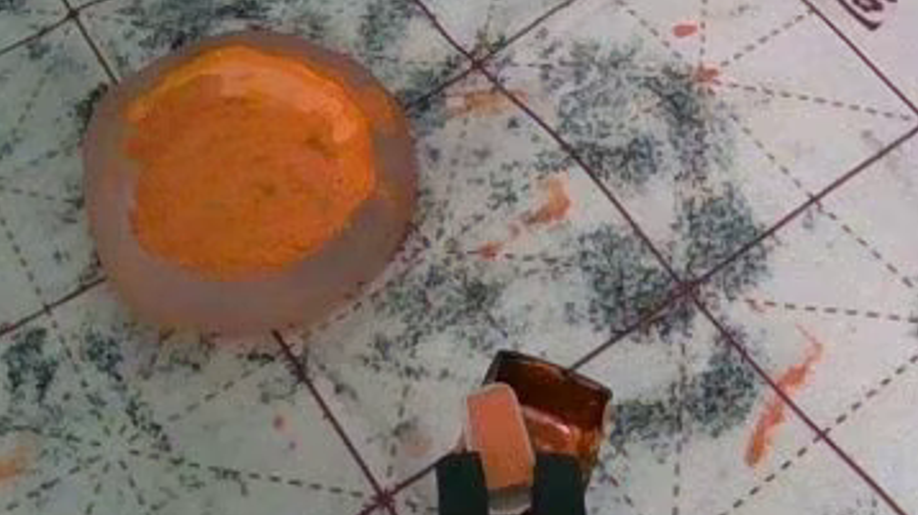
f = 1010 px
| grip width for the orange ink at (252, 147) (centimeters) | 7 |
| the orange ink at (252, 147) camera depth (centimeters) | 29 |
